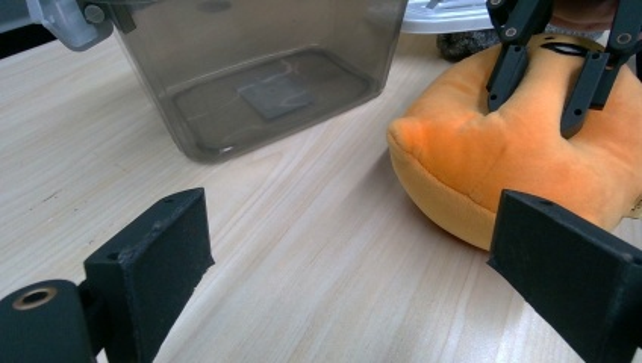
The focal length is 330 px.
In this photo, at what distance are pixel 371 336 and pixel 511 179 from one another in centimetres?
9.9

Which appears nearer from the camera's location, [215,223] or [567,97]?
[567,97]

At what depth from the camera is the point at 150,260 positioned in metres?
0.07

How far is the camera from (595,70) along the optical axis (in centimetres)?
14.9

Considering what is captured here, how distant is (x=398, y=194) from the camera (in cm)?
22.4

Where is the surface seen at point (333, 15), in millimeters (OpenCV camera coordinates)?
(9, -110, 216)

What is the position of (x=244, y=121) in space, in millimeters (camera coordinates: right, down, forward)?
(-54, -43, 236)

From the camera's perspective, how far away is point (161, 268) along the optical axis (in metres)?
0.07

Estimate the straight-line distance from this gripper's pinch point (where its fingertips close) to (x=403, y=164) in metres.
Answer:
0.08

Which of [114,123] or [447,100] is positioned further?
[114,123]

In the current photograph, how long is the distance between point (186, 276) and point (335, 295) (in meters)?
0.11

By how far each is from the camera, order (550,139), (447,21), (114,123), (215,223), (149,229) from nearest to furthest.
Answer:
(149,229) < (550,139) < (215,223) < (114,123) < (447,21)

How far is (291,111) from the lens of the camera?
252 millimetres

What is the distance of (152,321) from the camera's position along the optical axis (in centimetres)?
6.7

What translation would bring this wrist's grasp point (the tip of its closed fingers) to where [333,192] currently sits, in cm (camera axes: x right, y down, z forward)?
(-0.1, 0.1, 11.3)

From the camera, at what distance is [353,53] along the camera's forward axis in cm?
25.1

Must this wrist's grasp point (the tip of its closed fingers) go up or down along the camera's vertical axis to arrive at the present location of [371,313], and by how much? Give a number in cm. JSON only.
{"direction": "down", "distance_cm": 6.2}

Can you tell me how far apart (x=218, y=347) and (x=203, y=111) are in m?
0.14

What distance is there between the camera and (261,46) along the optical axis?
0.662 ft

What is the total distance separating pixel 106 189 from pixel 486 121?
245 millimetres

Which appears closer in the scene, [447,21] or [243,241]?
[243,241]

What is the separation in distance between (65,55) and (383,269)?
1.401 ft

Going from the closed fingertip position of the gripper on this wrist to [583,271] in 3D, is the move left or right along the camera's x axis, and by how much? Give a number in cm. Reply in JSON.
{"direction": "right", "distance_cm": 3.5}

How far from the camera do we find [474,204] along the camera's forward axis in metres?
0.16

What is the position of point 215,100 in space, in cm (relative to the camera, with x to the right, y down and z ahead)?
(-6.8, -5.2, 21.3)

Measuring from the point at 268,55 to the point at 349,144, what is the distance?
92 mm

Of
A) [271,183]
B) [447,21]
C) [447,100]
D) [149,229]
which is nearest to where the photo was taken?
[149,229]
